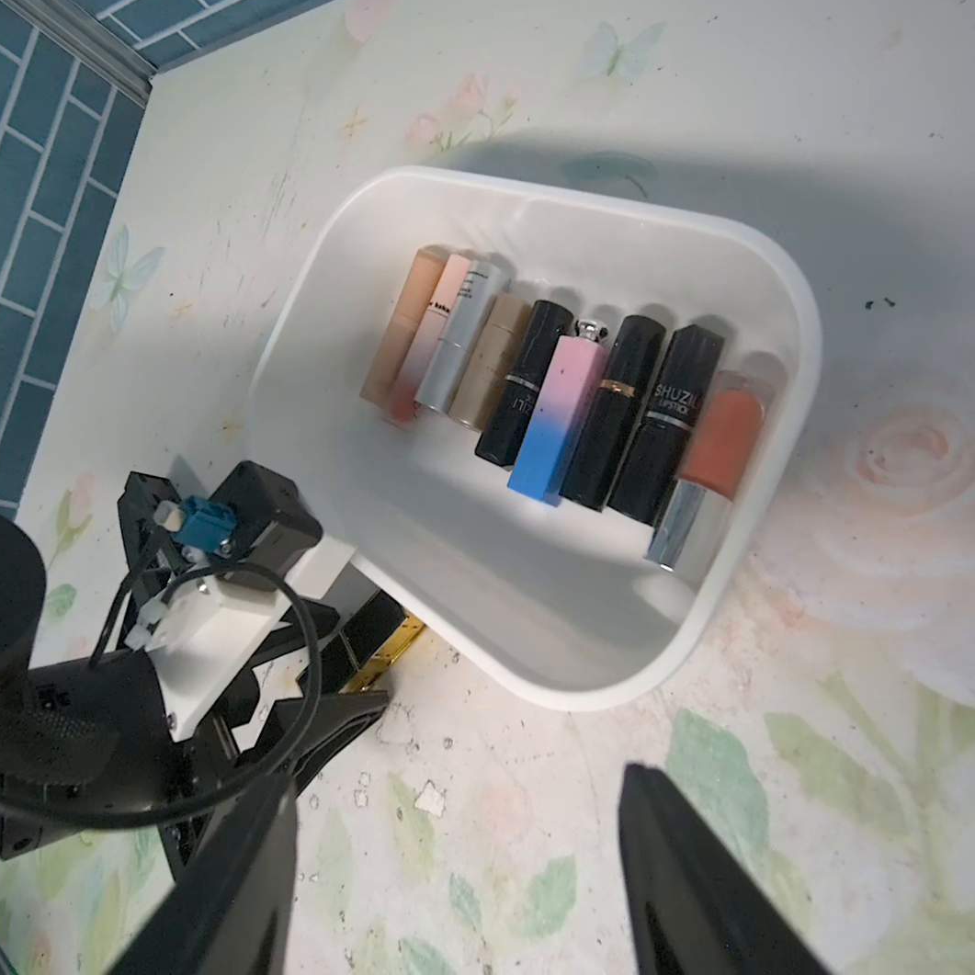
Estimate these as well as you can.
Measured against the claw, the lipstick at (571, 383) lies right.
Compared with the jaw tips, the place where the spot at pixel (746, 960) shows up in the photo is lower.
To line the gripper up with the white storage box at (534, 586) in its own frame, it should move 0.041 meters right and 0.094 meters down.
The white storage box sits 0.285 meters from the camera.
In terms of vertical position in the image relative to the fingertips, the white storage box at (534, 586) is further up.
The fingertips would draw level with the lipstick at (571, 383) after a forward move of 0.199 meters.
